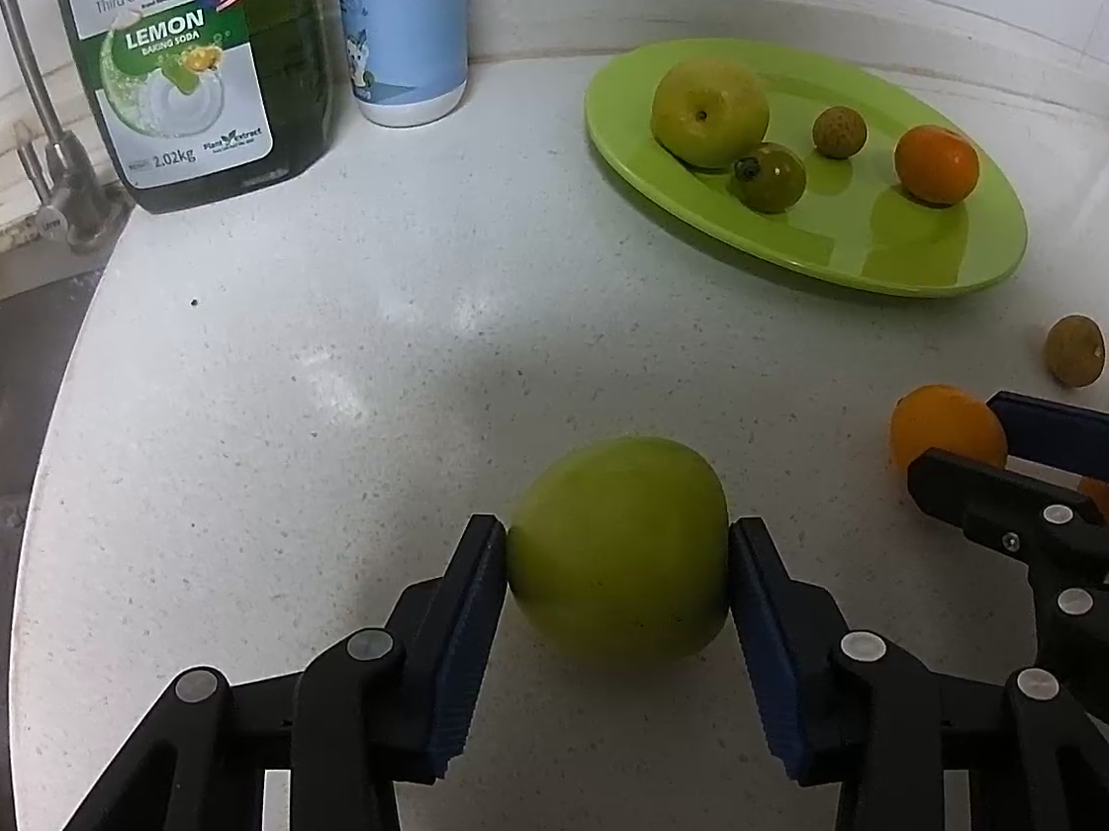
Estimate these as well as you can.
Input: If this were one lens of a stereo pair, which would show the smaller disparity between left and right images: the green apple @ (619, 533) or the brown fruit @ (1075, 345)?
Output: The brown fruit.
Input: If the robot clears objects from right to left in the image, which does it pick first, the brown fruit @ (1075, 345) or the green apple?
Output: The brown fruit.
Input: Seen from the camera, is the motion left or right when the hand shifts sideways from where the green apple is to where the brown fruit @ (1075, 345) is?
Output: Right.
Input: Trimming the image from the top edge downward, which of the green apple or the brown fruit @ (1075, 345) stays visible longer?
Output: The green apple.
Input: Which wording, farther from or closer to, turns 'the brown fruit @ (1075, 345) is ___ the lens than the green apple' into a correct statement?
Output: Farther from.
